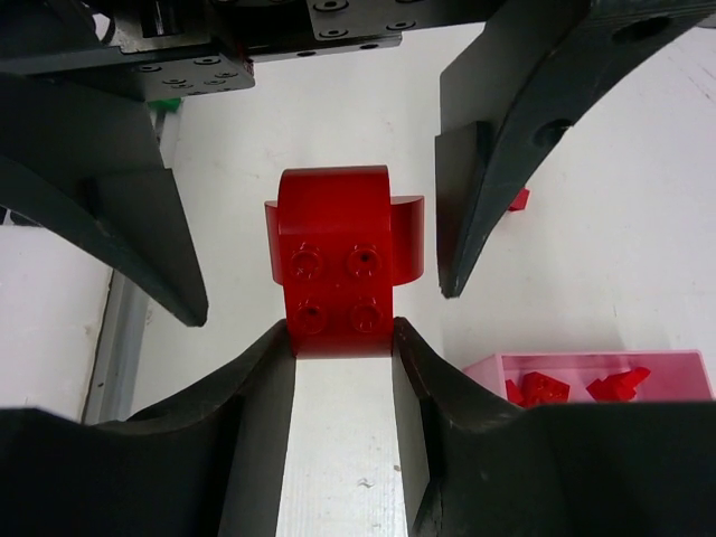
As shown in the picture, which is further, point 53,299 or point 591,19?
point 53,299

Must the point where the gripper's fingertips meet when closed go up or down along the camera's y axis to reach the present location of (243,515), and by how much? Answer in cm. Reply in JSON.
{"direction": "down", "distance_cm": 2.6}

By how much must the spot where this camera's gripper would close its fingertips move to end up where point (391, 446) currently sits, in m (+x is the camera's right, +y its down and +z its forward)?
(0.030, 0.120, 0.201)

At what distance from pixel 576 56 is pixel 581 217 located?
16.49 inches

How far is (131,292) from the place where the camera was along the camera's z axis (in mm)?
370

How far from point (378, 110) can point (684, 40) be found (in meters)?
0.430

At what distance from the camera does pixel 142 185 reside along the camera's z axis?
132mm

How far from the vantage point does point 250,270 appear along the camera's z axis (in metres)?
0.388

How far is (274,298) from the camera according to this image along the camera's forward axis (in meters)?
0.382

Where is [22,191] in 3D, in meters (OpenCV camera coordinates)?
(-0.073, -0.017, 0.095)

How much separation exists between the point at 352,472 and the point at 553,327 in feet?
0.718

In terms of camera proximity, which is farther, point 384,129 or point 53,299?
point 384,129

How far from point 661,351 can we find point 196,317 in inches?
13.27

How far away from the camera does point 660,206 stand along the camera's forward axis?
18.31 inches

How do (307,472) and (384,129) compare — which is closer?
(307,472)

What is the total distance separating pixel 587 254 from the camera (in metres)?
0.434

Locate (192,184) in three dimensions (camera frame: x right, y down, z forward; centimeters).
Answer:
(-15.6, -8.2, 41.0)

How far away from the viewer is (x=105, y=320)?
36.0 cm

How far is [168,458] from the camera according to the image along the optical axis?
5.2cm

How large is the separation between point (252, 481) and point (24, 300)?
1.203ft

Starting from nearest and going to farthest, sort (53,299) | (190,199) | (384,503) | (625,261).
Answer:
(384,503)
(53,299)
(190,199)
(625,261)

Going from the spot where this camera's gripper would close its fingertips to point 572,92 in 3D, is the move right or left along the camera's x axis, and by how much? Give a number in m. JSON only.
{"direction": "right", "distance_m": 0.047}

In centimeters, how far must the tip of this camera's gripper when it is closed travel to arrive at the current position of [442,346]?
25.1

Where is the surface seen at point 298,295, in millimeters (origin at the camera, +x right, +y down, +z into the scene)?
(-18, 7, 129)

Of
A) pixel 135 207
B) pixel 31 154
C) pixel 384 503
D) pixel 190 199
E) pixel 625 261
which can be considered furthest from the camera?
pixel 625 261

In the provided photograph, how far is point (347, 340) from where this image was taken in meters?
0.135

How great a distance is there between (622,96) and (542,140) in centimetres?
52.4
